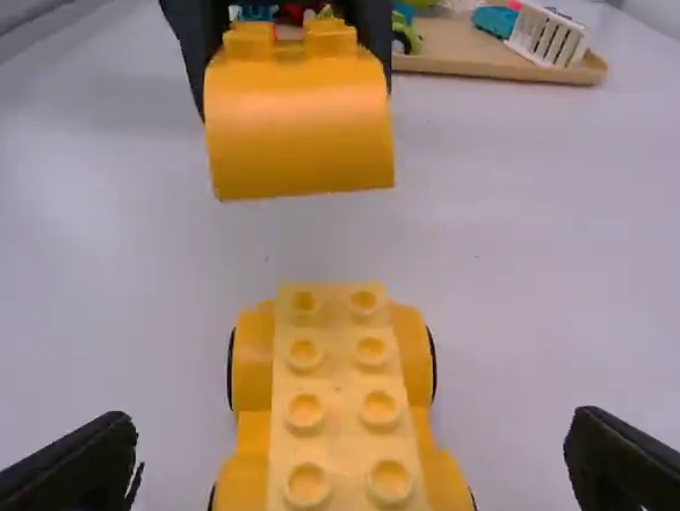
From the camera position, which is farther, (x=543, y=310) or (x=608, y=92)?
(x=608, y=92)

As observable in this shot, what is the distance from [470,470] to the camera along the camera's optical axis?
0.438 feet

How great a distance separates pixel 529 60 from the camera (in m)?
0.426

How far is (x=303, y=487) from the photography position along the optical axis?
0.087 metres

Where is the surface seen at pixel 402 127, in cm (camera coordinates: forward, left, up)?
(31.3, -4.3, 8.8)

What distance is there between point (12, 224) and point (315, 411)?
18.8 cm

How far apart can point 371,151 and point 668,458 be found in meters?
0.068

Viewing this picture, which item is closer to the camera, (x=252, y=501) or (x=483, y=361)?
(x=252, y=501)

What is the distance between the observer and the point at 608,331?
180 millimetres

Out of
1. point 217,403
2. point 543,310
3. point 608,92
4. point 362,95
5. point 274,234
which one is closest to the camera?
point 362,95

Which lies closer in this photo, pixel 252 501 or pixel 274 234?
pixel 252 501

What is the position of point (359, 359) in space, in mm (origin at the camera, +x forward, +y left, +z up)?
(112, -5, -26)

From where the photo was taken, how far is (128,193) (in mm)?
234

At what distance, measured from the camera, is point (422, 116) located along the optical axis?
328 millimetres

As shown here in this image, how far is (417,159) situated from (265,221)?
109 mm

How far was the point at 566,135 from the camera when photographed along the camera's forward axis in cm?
32.1

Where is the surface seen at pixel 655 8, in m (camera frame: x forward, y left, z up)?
(0.630, -0.441, 0.345)

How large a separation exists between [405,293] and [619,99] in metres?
0.324

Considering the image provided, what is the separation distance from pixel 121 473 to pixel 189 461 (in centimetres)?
4.5

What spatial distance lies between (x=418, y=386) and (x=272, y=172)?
0.071 meters

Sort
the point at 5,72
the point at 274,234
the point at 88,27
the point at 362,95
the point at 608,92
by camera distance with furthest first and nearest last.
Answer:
the point at 88,27 → the point at 608,92 → the point at 5,72 → the point at 274,234 → the point at 362,95

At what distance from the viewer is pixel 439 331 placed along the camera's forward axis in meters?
0.175

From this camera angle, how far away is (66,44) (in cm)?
39.5
